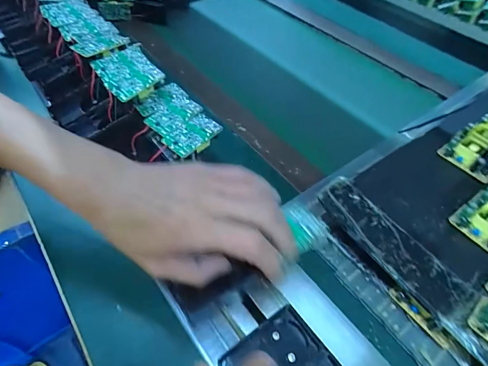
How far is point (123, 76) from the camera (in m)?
0.383
